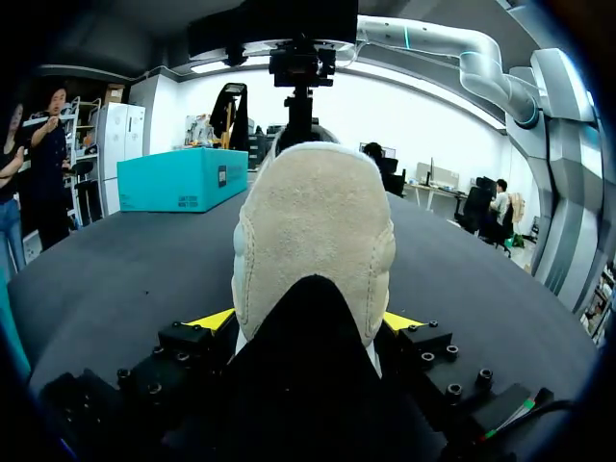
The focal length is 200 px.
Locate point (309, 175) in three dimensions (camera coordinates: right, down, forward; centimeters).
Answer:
(0.1, -2.2, 7.1)

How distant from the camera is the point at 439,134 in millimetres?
2722

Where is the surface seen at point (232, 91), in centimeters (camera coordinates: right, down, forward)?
(-88.0, -171.9, 186.1)

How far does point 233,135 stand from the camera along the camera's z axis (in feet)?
6.892

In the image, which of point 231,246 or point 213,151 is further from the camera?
point 213,151

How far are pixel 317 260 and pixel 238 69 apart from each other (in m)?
3.779

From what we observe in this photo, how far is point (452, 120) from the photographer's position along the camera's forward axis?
2590 millimetres

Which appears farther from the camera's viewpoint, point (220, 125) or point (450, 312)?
point (220, 125)

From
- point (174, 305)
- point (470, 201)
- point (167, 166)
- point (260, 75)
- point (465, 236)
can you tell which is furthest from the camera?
point (260, 75)

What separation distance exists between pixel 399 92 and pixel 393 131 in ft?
2.496

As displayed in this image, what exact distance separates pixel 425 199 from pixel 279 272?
11.326 feet

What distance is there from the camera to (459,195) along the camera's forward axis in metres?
2.602

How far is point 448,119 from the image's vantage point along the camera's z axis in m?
2.595

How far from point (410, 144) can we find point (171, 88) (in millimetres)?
4311

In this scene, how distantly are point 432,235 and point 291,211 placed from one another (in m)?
0.403

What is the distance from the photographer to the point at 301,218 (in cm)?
7.3

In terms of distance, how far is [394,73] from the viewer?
212.2 cm

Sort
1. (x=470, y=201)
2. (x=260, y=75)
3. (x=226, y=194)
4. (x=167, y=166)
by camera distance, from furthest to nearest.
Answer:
(x=260, y=75), (x=470, y=201), (x=226, y=194), (x=167, y=166)

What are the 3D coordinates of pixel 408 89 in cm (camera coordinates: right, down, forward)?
(174.4, -249.5, 247.7)

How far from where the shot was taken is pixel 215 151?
408 millimetres

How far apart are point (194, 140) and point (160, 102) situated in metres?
1.016

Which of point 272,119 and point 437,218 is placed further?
point 272,119

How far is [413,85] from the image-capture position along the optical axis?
7.216 feet
